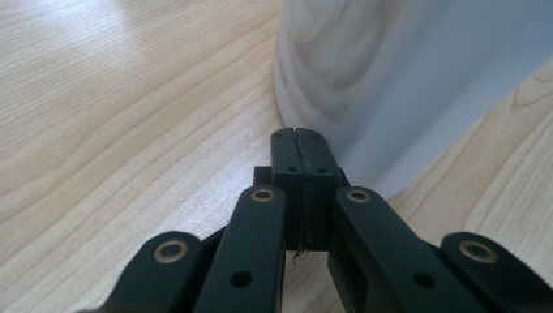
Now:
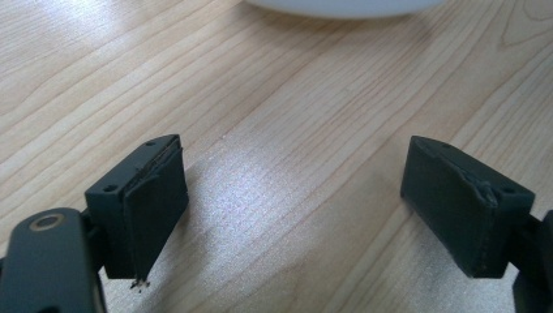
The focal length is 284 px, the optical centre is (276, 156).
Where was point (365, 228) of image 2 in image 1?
hidden
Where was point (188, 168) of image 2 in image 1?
hidden
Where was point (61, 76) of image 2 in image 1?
[107, 127]
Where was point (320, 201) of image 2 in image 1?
hidden
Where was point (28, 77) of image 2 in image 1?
[73, 128]
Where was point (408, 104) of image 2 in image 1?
[440, 164]
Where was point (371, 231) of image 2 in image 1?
hidden
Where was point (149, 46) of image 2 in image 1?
[193, 97]
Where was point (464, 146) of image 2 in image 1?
[491, 205]
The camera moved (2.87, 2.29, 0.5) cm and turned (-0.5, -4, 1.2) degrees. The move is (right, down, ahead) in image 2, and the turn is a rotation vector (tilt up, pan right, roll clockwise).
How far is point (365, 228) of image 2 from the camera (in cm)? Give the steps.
Same point in image 1: hidden, so can't triangulate
Depth ≈ 9.9 cm
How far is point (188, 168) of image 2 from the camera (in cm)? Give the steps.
Same point in image 1: hidden, so can't triangulate
Depth ≈ 10.7 cm
